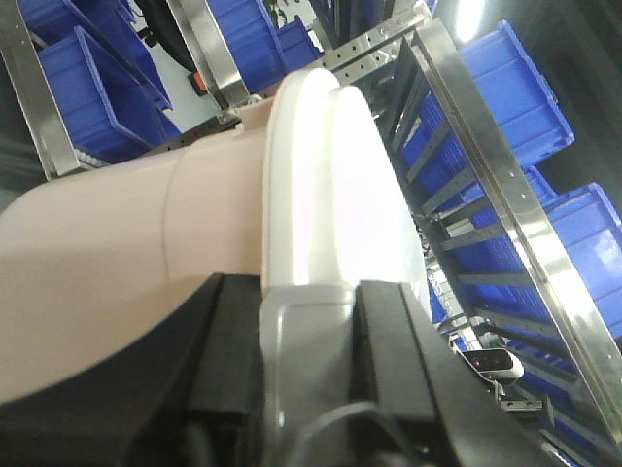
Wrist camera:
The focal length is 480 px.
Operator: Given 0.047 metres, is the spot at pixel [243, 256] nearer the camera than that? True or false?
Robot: false
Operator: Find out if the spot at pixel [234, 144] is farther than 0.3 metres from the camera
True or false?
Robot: false
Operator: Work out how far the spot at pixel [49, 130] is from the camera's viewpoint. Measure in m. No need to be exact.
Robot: around 1.40 metres
